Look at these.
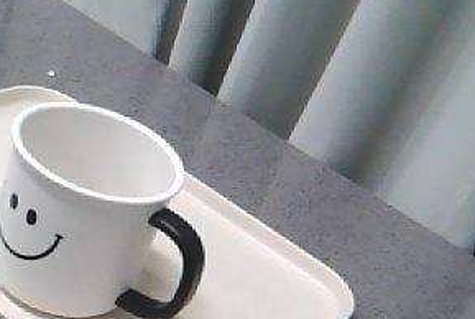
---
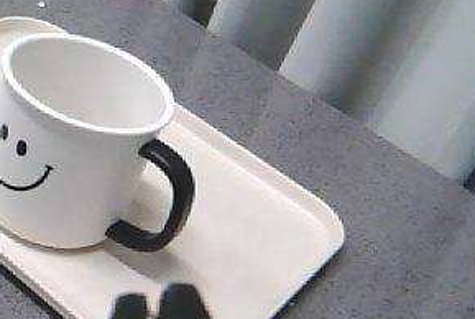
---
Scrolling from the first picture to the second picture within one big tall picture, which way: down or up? down
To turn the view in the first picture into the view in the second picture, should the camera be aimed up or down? down
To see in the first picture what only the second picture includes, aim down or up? down
